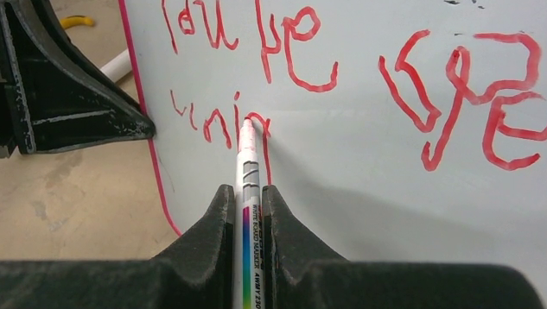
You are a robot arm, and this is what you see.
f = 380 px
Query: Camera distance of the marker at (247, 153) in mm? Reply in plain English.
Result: Estimated at 159 millimetres.
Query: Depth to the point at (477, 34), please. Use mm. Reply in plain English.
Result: Looks like 109 millimetres.
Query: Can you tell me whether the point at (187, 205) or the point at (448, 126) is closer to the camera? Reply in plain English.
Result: The point at (448, 126) sits closer.
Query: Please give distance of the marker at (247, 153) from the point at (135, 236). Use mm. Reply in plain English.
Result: That's roughly 264 millimetres.
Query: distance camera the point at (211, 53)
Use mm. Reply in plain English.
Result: It's about 194 millimetres away.
